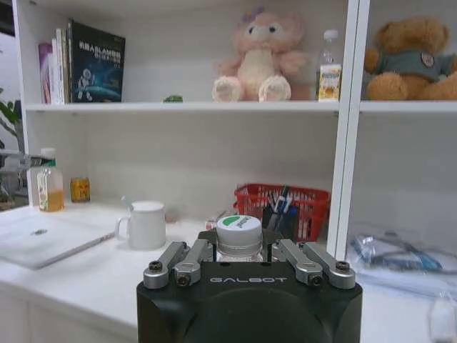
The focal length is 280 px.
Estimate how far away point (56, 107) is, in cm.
85.7
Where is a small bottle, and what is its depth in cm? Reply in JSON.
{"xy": [50, 179], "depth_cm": 89.0}
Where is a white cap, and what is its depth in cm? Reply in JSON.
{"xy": [330, 33], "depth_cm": 66.6}
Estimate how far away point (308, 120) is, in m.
0.816
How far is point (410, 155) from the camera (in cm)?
74.4
